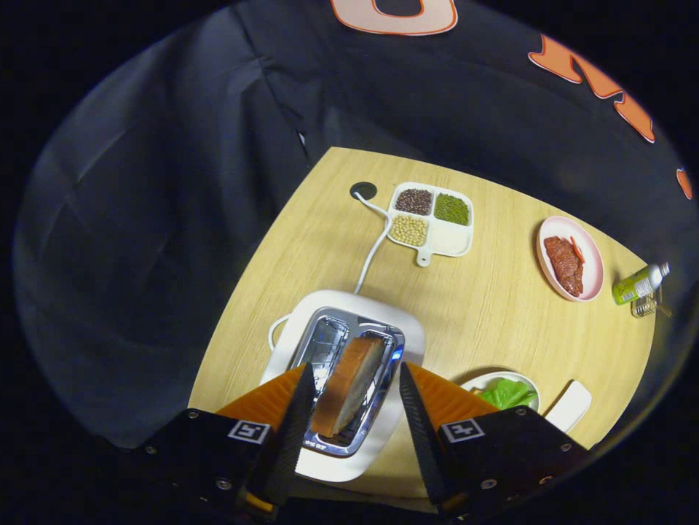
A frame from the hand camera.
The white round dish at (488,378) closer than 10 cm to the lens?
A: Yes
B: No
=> B: No
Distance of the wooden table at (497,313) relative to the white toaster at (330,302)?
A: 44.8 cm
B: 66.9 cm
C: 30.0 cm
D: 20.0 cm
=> C: 30.0 cm
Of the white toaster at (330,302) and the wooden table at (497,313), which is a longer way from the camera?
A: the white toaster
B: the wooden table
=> B: the wooden table
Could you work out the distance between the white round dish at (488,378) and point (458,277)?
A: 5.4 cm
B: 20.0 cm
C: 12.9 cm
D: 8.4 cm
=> B: 20.0 cm
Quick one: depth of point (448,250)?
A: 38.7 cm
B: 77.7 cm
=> A: 38.7 cm
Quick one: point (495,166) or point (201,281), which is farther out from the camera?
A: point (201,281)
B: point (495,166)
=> A: point (201,281)
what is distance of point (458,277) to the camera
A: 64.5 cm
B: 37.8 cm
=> B: 37.8 cm
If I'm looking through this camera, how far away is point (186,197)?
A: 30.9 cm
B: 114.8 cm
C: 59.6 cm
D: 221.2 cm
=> C: 59.6 cm
